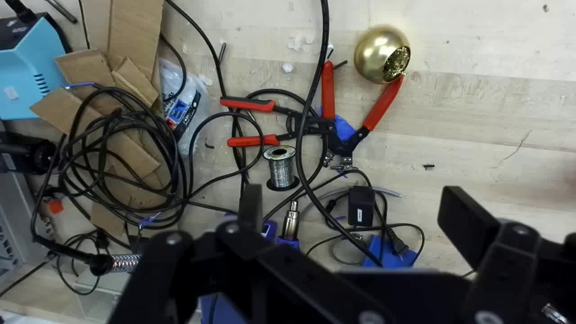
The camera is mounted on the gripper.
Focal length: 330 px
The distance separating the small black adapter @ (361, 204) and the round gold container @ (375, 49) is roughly 8.7 inches.
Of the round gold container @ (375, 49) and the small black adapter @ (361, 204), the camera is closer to the round gold container.
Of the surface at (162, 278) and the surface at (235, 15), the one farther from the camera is the surface at (235, 15).
